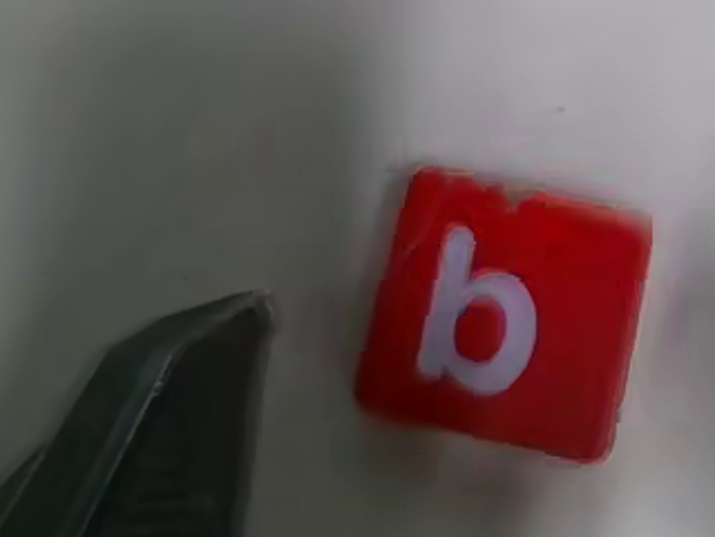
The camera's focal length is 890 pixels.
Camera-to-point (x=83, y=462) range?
about 6.6 cm

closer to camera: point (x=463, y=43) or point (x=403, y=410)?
point (x=403, y=410)

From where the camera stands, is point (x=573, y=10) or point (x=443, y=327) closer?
point (x=443, y=327)

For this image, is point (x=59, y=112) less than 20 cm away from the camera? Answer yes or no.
yes

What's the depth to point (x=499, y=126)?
about 12.4 cm

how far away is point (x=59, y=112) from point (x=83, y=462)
about 7.2 cm

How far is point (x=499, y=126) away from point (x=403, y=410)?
about 4.4 cm

